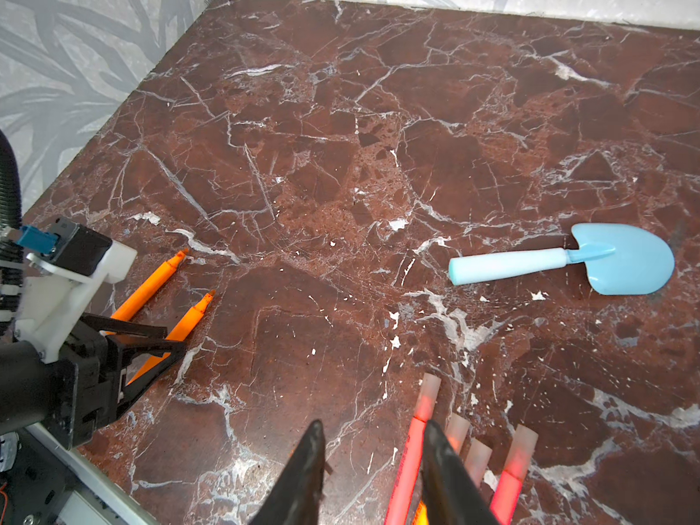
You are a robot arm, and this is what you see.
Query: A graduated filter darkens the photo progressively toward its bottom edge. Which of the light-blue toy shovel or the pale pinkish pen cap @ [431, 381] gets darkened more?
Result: The pale pinkish pen cap
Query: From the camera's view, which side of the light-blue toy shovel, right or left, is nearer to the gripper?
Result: Left
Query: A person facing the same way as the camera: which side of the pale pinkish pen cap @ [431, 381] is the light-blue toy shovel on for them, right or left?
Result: Right
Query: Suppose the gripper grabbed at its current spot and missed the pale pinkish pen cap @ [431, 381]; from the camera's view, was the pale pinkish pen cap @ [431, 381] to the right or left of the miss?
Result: Right
